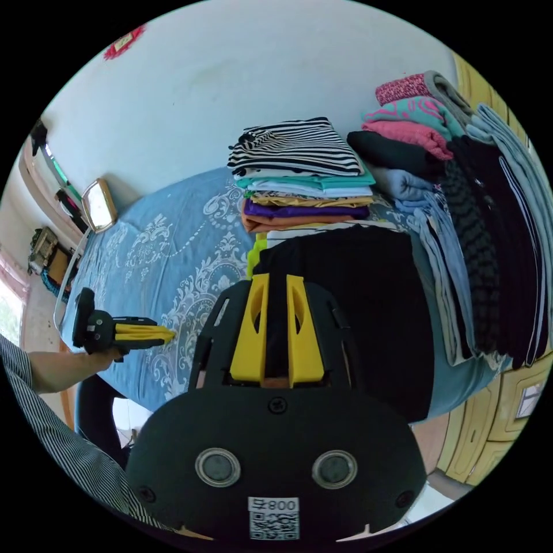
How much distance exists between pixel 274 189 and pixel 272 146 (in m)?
0.167

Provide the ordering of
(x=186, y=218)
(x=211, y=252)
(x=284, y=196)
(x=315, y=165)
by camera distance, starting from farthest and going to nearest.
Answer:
1. (x=186, y=218)
2. (x=211, y=252)
3. (x=284, y=196)
4. (x=315, y=165)

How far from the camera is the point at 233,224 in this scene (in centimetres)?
53.3

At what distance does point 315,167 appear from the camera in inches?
13.02

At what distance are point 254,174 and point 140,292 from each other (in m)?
0.566

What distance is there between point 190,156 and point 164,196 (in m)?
0.283

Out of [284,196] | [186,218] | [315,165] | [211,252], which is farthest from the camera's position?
[186,218]

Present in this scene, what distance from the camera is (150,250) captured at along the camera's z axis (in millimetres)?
571

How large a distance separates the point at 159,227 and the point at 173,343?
56.6 centimetres

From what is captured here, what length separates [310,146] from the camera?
356 mm

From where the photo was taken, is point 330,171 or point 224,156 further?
point 224,156

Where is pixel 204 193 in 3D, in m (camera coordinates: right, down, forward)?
(-0.361, -0.426, 0.670)

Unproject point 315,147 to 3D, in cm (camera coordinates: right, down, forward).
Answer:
(10.3, -37.3, 35.4)

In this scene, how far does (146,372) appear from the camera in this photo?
336 millimetres

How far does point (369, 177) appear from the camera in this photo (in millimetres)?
348

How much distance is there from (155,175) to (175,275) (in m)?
0.874

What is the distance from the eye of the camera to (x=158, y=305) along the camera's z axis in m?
0.441

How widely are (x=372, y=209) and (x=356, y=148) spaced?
306 mm

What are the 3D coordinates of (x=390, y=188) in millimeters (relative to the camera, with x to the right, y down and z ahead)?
(391, -324, 432)

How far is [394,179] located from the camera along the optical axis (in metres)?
0.395

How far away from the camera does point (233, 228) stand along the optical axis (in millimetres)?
523

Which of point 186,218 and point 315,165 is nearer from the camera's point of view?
point 315,165

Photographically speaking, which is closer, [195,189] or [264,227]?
[264,227]
